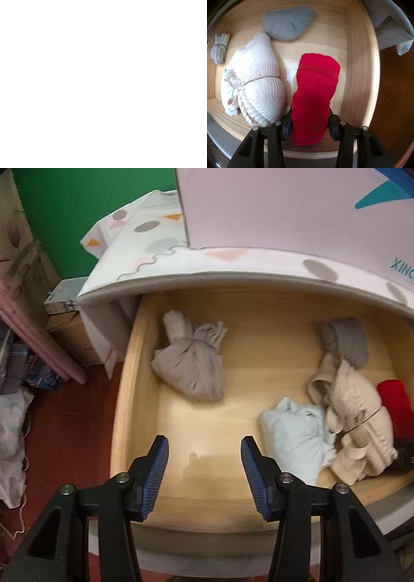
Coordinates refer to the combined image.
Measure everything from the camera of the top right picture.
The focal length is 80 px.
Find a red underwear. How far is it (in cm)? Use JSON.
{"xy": [317, 93], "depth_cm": 8.5}
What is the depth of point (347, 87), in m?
0.135
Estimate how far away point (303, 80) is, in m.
0.087
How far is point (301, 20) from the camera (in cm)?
9.9
